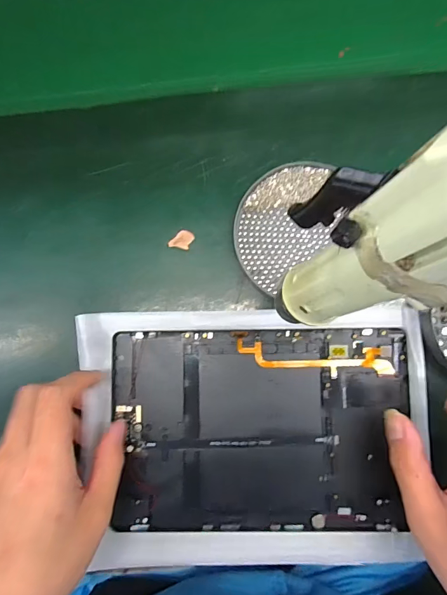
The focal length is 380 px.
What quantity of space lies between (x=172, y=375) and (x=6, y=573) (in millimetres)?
156

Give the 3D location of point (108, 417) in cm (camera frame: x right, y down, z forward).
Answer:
(-9.2, 9.6, 30.4)

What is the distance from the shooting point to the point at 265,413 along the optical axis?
0.310 m

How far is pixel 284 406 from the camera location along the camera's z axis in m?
0.310

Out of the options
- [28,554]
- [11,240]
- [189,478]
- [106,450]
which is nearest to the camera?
[28,554]

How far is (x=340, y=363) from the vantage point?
1.012ft

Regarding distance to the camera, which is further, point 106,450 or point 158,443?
point 158,443

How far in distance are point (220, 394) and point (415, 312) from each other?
0.569ft

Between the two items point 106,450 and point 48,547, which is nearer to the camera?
point 48,547

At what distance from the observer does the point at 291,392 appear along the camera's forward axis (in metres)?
0.311

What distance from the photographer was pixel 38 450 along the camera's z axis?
22.8cm

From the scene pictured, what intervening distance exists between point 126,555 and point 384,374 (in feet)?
0.831

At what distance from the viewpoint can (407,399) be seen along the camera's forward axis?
0.995 feet

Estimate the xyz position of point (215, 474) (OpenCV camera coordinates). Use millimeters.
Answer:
(-6, 142, 305)

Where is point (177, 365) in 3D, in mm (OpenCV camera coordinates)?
(-38, 55, 312)

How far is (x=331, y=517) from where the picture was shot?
299 millimetres

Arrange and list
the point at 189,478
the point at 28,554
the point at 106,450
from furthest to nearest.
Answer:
1. the point at 189,478
2. the point at 106,450
3. the point at 28,554

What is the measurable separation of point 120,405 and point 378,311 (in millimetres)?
225

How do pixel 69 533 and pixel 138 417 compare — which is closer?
pixel 69 533

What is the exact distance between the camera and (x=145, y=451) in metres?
0.306

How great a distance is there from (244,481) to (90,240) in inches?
9.43

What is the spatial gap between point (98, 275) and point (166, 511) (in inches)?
7.89

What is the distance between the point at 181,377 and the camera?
0.312 m
